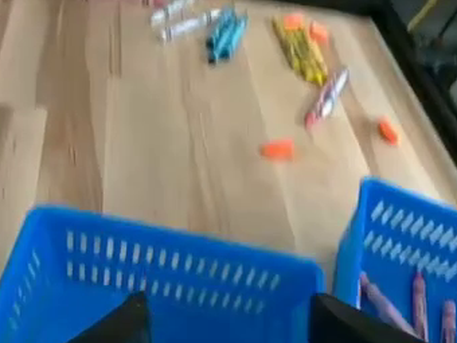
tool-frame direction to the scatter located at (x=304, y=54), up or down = up
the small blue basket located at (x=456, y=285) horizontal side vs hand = right
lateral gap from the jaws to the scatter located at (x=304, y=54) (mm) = right 100
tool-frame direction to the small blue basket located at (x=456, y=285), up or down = down
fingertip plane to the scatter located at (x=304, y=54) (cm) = 38.5
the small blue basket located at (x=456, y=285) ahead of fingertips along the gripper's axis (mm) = 178
